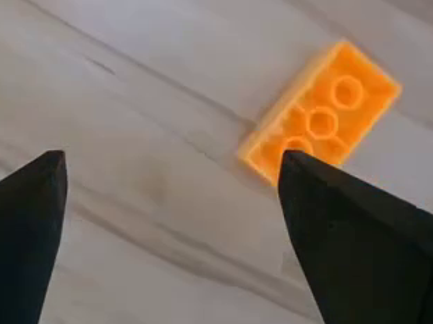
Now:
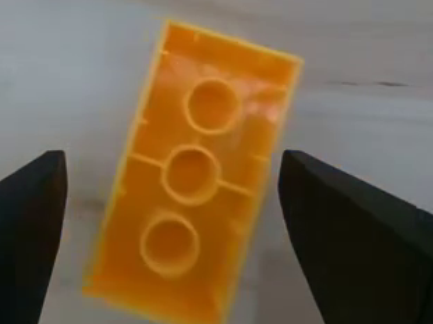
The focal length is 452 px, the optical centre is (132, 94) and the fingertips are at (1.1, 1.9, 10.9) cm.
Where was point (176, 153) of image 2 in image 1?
[317, 111]
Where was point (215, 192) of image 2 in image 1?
[329, 138]
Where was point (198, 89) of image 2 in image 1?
[341, 82]
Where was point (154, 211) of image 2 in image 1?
[295, 133]
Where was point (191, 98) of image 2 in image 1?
[336, 84]
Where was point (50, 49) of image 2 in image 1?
[253, 26]
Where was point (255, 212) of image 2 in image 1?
[344, 156]
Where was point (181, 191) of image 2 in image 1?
[312, 130]
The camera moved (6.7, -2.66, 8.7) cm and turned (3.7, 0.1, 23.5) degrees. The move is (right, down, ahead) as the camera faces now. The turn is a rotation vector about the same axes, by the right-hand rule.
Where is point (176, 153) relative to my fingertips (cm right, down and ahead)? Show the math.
Match in image 1: (317, 111)
Lens distortion: small
With the camera's turn undone = (317, 111) rotated by (-3.7, -0.1, -23.5) degrees = (313, 64)
Shift in x = 313 - 176 = 137 px
Pixels from centre = 313 - 132 = 181 px
Depth = (focal length × move right - pixels from centre × move ahead) / shift = (452 × 6.7 - 181 × 8.7) / 137 = (3028.4 - 1574.7) / 137 = 1453.7 / 137 = 10.6 cm
Right of the camera = (x - centre x) × depth / focal length = (176 - 132) × 10.6 / 452 = 1.0 cm
Down from the camera = (y - centre y) × depth / focal length = (153 - 94) × 10.6 / 452 = 1.4 cm
Offset = (right, down, depth) - fingertips = (1.0, 1.4, 10.6) - (1.1, 1.9, 10.9) = (-0.1, -0.5, -0.3) cm
Between the fingers? yes
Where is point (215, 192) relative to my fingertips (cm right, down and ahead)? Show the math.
Match in image 1: (329, 138)
Lens distortion: small
With the camera's turn undone = (329, 138) rotated by (-3.7, -0.1, -23.5) degrees = (336, 84)
Shift in x = 336 - 215 = 121 px
Pixels from centre = 336 - 132 = 204 px
Depth = (focal length × move right - pixels from centre × move ahead) / shift = (452 × 6.7 - 204 × 8.7) / 121 = (3028.4 - 1774.8) / 121 = 1253.6 / 121 = 10.4 cm
Right of the camera = (x - centre x) × depth / focal length = (215 - 132) × 10.4 / 452 = 1.9 cm
Down from the camera = (y - centre y) × depth / focal length = (192 - 94) × 10.4 / 452 = 2.3 cm
Offset = (right, down, depth) - fingertips = (1.9, 2.3, 10.4) - (1.1, 1.9, 10.9) = (0.8, 0.4, -0.5) cm
Between the fingers? yes
